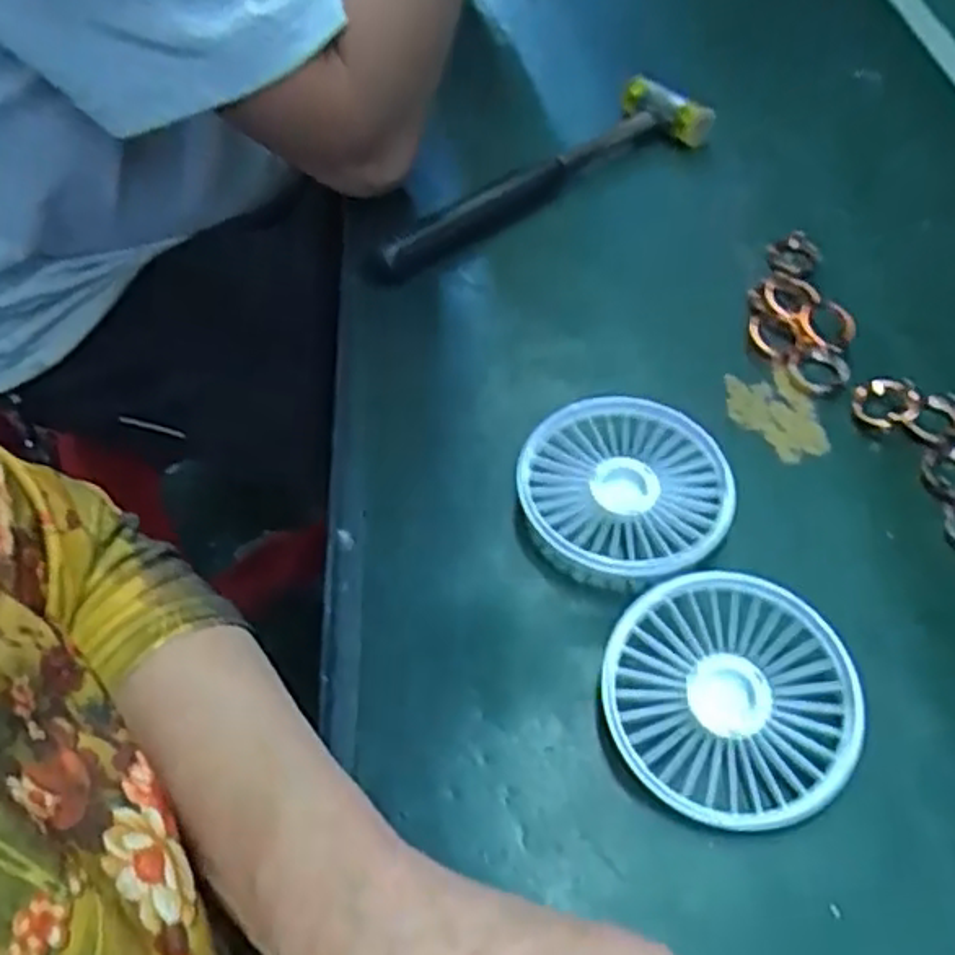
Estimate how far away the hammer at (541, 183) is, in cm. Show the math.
Opposite edges: (370, 260), (709, 107)
True size across the line of sight ≈ 22.7 cm
Size in pixels = sqrt((709 - 370)^2 + (260 - 107)^2) = 372 px
Focal length ≈ 910 px
Depth = focal length * true size / size in pixels = 910 * 22.7 / 372 = 55.5 cm
